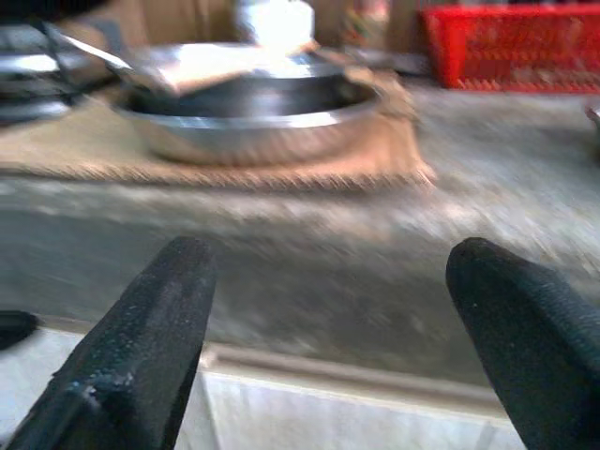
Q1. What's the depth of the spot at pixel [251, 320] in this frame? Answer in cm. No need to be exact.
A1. Somewhere near 20 centimeters.

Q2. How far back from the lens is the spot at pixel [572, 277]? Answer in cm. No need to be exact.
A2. It's 15 centimeters away.

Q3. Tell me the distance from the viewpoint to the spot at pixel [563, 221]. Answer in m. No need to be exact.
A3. Roughly 0.17 meters.

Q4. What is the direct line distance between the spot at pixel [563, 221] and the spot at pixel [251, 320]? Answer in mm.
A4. Estimated: 154 millimeters.

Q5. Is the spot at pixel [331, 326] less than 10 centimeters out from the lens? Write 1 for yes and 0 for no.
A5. 0

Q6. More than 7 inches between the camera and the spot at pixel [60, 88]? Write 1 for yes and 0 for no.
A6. 1

